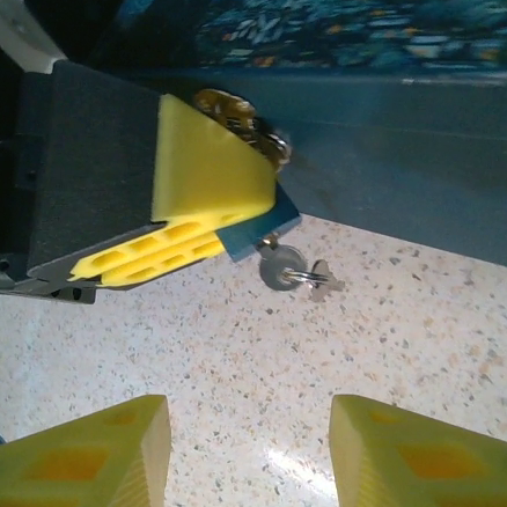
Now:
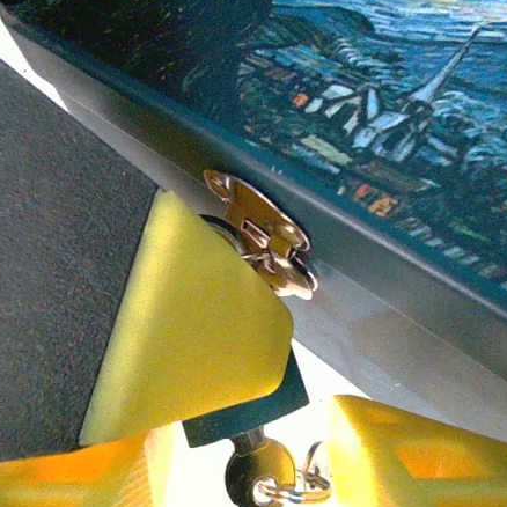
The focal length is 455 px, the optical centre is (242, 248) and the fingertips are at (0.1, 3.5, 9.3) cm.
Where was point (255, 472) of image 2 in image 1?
[278, 267]
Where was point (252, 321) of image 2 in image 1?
[240, 160]
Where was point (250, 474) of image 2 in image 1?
[275, 268]
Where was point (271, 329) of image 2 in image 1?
[254, 166]
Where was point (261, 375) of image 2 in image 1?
[256, 193]
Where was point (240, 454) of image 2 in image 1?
[265, 258]
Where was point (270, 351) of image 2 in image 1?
[258, 179]
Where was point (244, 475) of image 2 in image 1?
[271, 269]
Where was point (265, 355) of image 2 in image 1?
[256, 181]
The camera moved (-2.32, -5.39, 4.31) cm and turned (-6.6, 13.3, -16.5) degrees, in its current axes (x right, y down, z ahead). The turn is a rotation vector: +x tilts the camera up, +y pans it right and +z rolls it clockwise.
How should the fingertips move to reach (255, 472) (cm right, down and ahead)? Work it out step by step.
In image 1: (278, 267)
Lens distortion: small
Corrected for the turn = (278, 267) rotated by (6.6, -13.3, 16.5) degrees = (174, 209)
Disparity in y = 209 - 472 = -263 px
Pixels from centre = 209 - 248 = -39 px
Depth = (focal length * move down - pixels from centre * move ahead) / disparity = (455 * (-5.39) - (-39) * 4.31) / (-263) = (-2452.45 - (-168.09)) / (-263) = -2284.36 / (-263) = 8.7 cm
Right of the camera = (x - centre x) * depth / focal length = (255 - 242) * 8.7 / 455 = 0.2 cm
Down from the camera = (y - centre y) * depth / focal length = (472 - 248) * 8.7 / 455 = 4.3 cm
Offset = (right, down, depth) - fingertips = (0.2, 4.3, 8.7) - (0.1, 3.5, 9.3) = (0.1, 0.8, -0.6) cm
Is that point where the fingertips would close? yes
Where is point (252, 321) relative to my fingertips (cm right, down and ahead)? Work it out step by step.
In image 1: (240, 160)
Lens distortion: small
Corrected for the turn = (240, 160) rotated by (6.6, -13.3, 16.5) degrees = (167, 90)
Disparity in y = 90 - 321 = -231 px
Pixels from centre = 90 - 248 = -158 px
Depth = (focal length * move down - pixels from centre * move ahead) / disparity = (455 * (-5.39) - (-158) * 4.31) / (-231) = (-2452.45 - (-680.98)) / (-231) = -1771.47 / (-231) = 7.7 cm
Right of the camera = (x - centre x) * depth / focal length = (252 - 242) * 7.7 / 455 = 0.2 cm
Down from the camera = (y - centre y) * depth / focal length = (321 - 248) * 7.7 / 455 = 1.2 cm
Offset = (right, down, depth) - fingertips = (0.2, 1.2, 7.7) - (0.1, 3.5, 9.3) = (0.1, -2.3, -1.6) cm
Is that point where the fingertips would close? no
